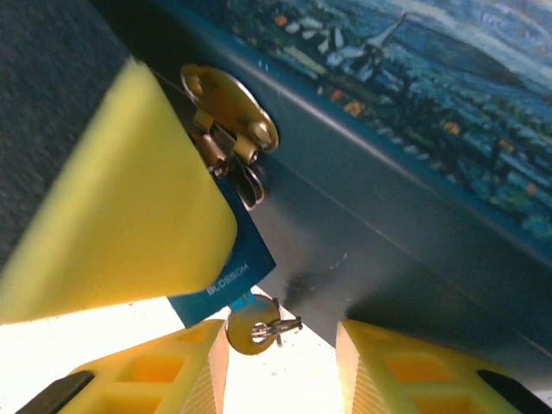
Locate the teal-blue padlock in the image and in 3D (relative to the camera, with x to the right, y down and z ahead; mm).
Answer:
[235,269], at (-9, 13, 74)

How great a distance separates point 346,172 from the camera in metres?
0.053

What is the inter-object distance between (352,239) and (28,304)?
0.051 m

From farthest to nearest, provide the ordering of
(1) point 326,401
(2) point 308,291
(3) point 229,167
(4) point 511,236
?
1. (1) point 326,401
2. (2) point 308,291
3. (3) point 229,167
4. (4) point 511,236

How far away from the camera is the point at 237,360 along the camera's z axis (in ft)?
0.554

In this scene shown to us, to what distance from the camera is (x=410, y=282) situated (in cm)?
6.4

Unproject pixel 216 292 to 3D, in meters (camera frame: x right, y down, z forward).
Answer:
(-0.013, 0.018, 0.073)

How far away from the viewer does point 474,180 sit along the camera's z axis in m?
0.045

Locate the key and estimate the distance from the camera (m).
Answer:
[252, 328], 0.085 m

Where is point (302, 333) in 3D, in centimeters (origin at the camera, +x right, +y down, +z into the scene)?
(1.2, 6.1, 16.8)

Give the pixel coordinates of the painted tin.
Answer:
(414,129)

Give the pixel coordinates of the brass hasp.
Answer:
(228, 108)

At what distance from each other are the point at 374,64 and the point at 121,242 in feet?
0.146

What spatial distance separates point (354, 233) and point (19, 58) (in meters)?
0.054

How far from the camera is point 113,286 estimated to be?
0.048 m

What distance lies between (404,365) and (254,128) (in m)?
0.058

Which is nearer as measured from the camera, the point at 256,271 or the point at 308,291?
the point at 256,271

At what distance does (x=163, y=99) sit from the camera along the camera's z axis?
0.046m

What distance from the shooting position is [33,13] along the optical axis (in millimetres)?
36

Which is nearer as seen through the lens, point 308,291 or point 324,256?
point 324,256

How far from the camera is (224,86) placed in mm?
56
